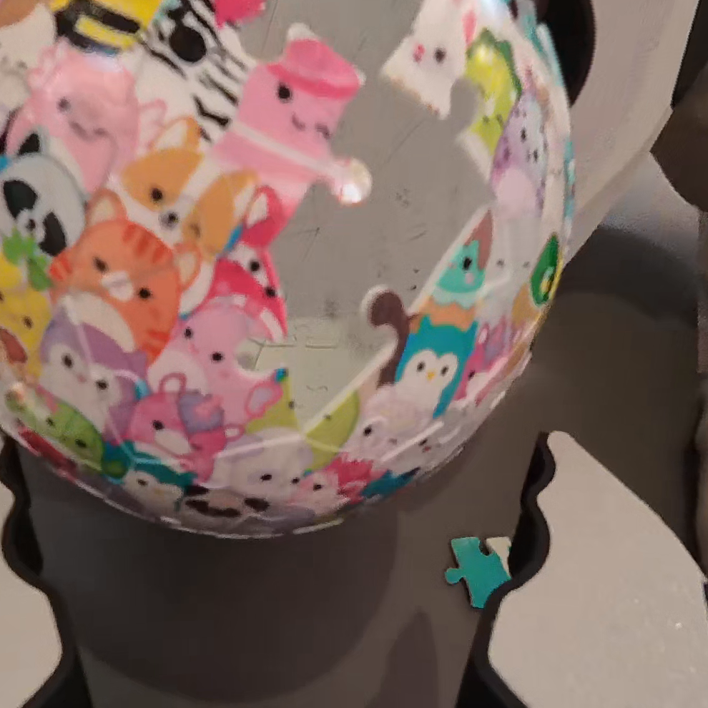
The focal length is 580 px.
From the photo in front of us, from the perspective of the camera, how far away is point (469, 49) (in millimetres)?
85

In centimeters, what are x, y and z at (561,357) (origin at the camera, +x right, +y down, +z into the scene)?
(10.0, 0.7, 30.2)

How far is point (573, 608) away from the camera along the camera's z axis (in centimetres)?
7.7

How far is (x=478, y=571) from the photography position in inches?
8.22

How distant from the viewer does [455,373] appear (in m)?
0.090

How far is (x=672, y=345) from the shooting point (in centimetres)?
35.8

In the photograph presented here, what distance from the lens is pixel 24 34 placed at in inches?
2.95

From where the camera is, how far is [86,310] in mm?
74

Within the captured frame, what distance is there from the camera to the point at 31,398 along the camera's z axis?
8.2 centimetres

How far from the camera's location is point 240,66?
0.240 ft

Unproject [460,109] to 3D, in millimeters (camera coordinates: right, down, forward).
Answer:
(13, -29, 83)

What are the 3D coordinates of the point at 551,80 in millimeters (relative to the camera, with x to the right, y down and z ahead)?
(29, -39, 102)
